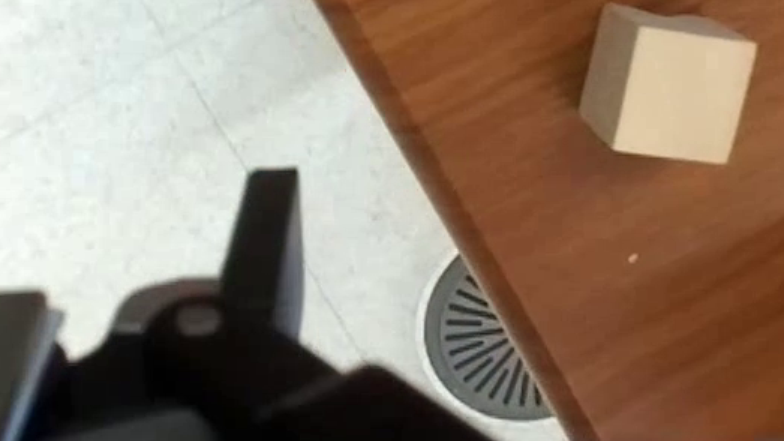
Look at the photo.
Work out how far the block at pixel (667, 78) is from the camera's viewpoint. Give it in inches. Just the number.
10
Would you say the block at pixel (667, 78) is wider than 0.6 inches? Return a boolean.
true
